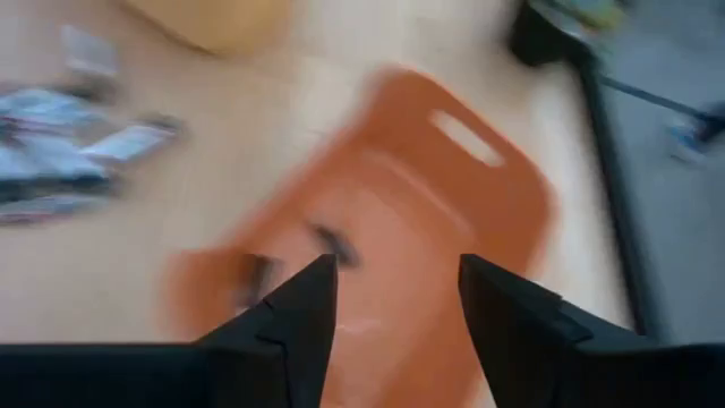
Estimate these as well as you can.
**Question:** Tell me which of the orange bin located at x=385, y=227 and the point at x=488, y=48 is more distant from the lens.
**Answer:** the point at x=488, y=48

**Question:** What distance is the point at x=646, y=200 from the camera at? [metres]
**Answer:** 1.63 metres

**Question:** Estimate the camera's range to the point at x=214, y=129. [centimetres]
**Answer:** 26 centimetres

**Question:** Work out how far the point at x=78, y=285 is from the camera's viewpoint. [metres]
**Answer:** 0.20 metres

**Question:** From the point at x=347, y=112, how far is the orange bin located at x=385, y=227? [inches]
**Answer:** 4 inches

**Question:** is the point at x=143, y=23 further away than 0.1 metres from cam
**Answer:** yes

